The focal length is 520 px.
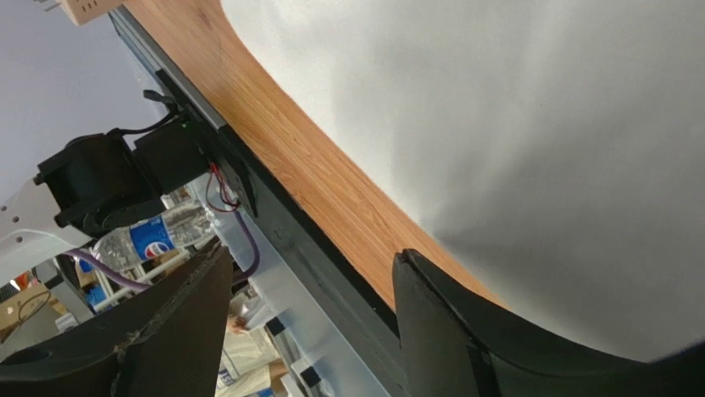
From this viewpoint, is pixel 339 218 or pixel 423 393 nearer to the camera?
pixel 423 393

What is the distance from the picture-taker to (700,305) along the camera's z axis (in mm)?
114

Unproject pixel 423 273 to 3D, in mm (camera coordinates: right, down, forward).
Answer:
(16, 17, 120)

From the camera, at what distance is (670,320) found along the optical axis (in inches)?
4.87

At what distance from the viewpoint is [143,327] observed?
0.281 ft

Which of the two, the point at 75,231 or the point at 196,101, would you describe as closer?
the point at 75,231

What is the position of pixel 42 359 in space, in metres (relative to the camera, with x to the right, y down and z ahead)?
(-0.043, 0.022, 0.069)

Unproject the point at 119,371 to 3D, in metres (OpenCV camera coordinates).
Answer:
(-0.031, 0.023, 0.068)

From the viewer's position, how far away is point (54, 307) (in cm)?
92.1

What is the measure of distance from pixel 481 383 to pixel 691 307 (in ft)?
0.229

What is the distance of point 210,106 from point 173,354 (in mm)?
410

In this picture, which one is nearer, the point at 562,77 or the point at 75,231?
the point at 562,77

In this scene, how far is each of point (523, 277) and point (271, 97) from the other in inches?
7.01

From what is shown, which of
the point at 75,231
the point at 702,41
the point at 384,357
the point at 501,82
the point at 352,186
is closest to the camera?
the point at 702,41

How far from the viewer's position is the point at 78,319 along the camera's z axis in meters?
0.928

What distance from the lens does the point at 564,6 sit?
0.102 metres

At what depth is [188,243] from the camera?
0.972 m

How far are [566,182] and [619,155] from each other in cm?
1.8

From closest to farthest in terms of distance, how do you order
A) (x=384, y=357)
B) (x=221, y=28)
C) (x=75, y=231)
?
(x=221, y=28) < (x=384, y=357) < (x=75, y=231)

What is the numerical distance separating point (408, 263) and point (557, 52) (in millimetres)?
57

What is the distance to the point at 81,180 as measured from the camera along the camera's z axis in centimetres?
44.2

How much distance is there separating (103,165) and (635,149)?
0.443 m

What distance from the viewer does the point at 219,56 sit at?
0.335m
